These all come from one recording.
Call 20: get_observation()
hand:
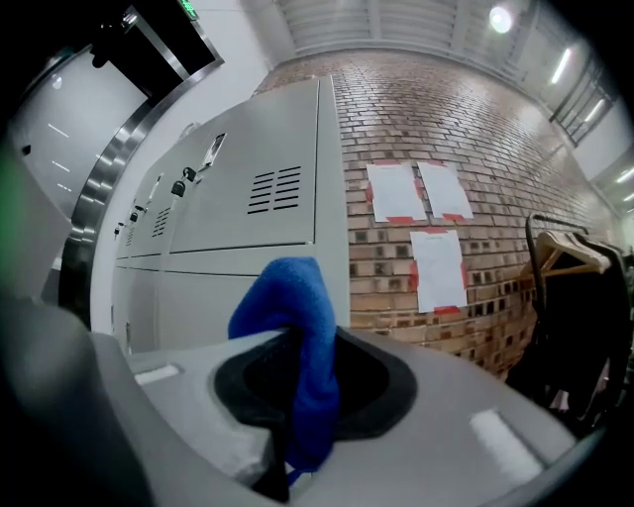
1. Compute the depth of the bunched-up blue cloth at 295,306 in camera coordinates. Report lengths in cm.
9.4 cm
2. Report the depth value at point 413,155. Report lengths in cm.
60.0 cm
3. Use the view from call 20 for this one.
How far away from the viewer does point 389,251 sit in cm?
52.6 cm
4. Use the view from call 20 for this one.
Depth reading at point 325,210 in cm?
14.8 cm
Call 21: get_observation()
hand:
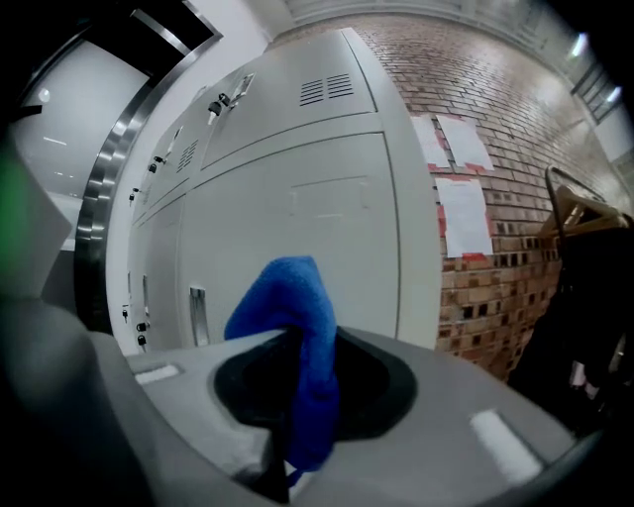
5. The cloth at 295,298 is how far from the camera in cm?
9.3 cm
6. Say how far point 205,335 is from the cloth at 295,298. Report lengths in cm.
16.5 cm
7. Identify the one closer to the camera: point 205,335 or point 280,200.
point 280,200
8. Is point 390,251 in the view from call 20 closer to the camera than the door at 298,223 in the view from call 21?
no
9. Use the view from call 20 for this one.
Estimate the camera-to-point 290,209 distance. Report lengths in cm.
15.7 cm
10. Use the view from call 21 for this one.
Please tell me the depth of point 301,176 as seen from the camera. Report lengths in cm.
12.8 cm
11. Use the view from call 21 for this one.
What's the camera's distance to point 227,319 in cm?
14.2 cm
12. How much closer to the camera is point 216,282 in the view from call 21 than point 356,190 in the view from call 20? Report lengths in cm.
46.3 cm
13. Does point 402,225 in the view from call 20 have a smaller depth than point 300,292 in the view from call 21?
no
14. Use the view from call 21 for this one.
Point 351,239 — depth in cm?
11.1 cm
